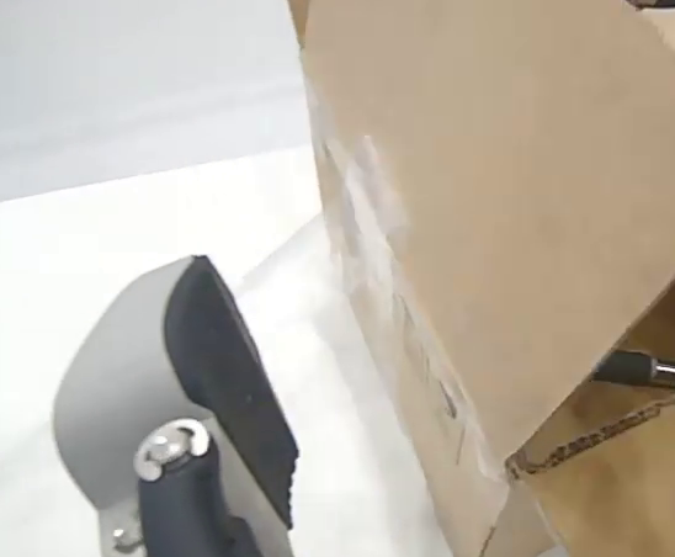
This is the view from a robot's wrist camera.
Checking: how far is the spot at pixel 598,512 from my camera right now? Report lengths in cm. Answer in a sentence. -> The spot at pixel 598,512 lies at roughly 15.4 cm from the camera.
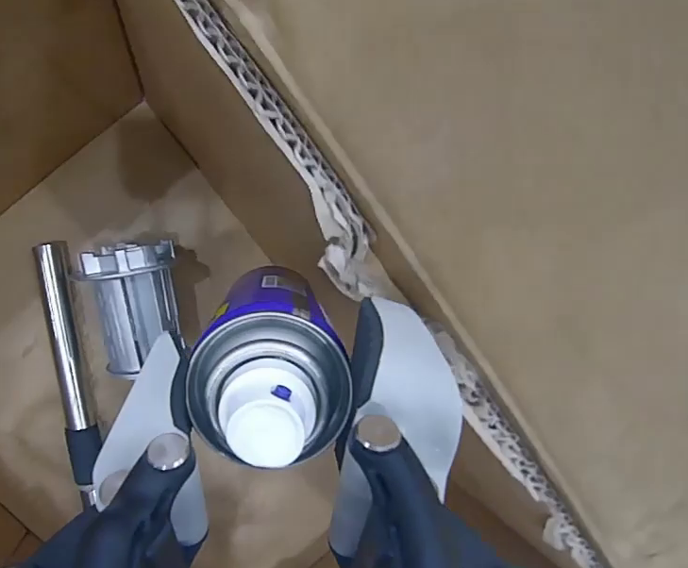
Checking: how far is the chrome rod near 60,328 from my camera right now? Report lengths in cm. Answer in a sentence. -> The chrome rod near 60,328 lies at roughly 22.6 cm from the camera.
